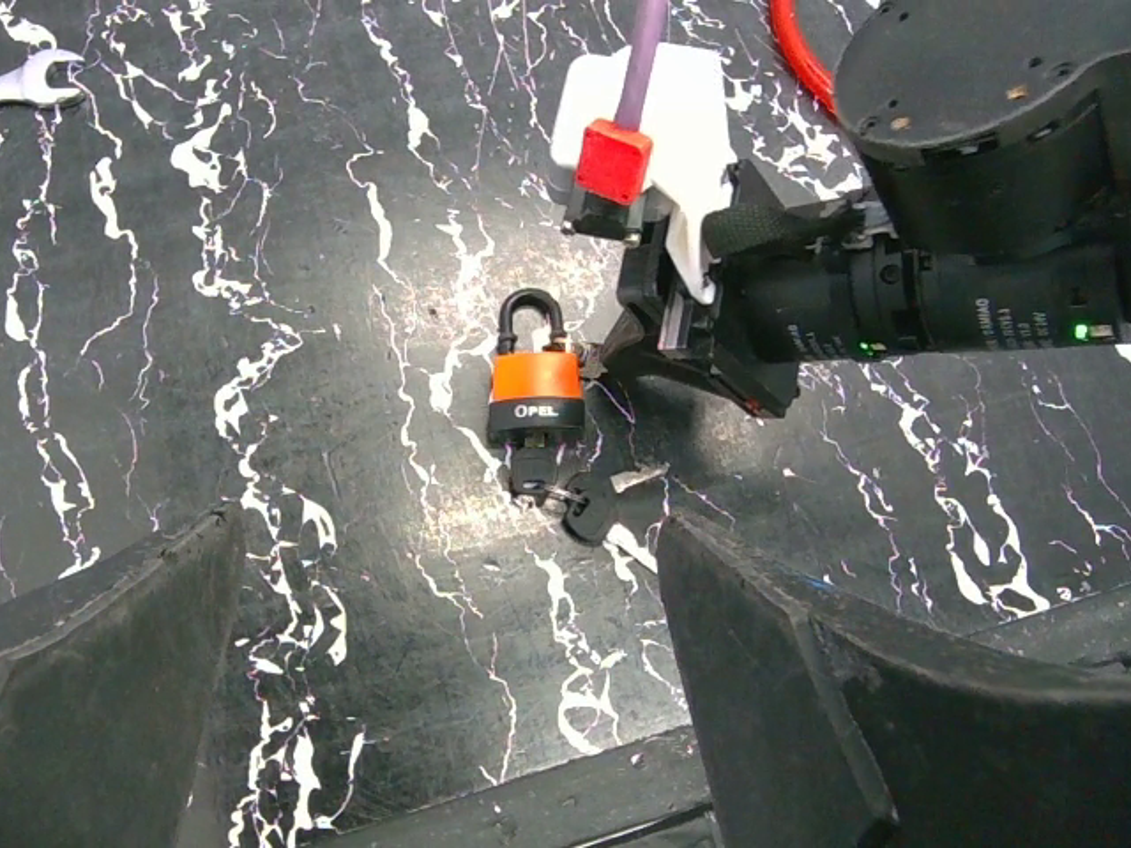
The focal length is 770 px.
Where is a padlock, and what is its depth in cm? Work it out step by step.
Position in the image: (538, 414)
Endpoints: (493, 367), (578, 367)
Apparent span = 578 − 493 = 85 px
Real span ≈ 4.1 cm
Distance = focal length × real span ÷ apparent span = 770 × 4.1 ÷ 85 = 37.1 cm
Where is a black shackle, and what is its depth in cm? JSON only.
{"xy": [527, 299], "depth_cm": 39.2}
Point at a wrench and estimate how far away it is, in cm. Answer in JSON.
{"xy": [18, 87], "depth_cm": 43.2}
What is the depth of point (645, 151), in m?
0.210
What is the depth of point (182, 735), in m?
0.119
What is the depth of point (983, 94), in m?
0.166
